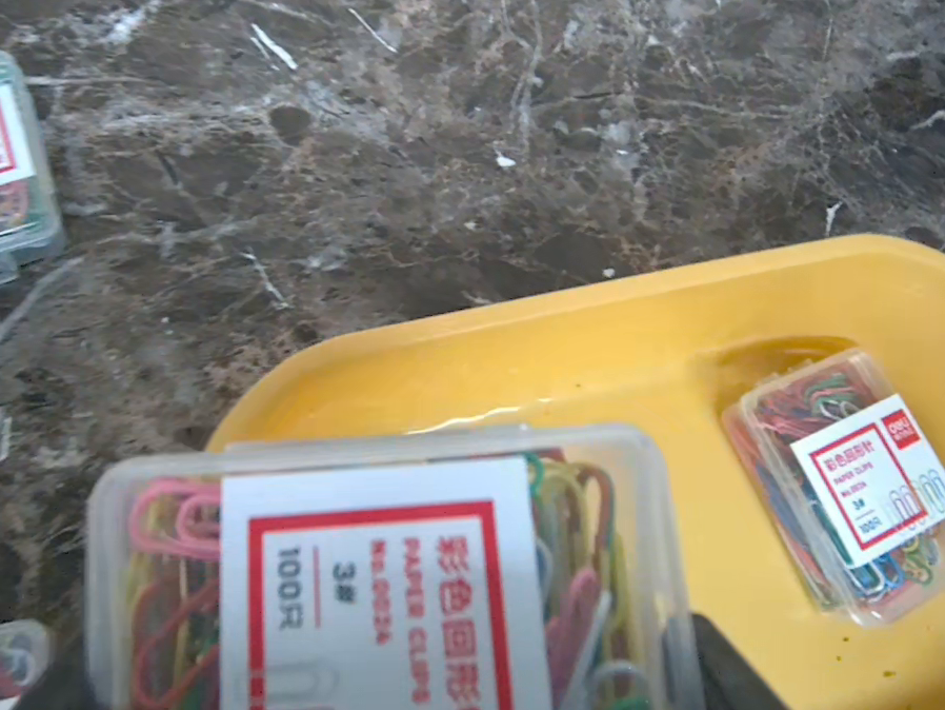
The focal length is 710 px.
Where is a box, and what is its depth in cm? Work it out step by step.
Location: (389, 632)
Edge pixels: (88, 657), (696, 657)
Span in the image = 696 − 88 = 608 px
Real span ≈ 6.2 cm
Distance = focal length × real span ÷ span in the image = 710 × 6.2 ÷ 608 = 7.2 cm
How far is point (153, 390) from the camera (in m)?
0.231
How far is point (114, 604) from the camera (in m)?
0.072
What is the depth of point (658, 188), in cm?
28.4
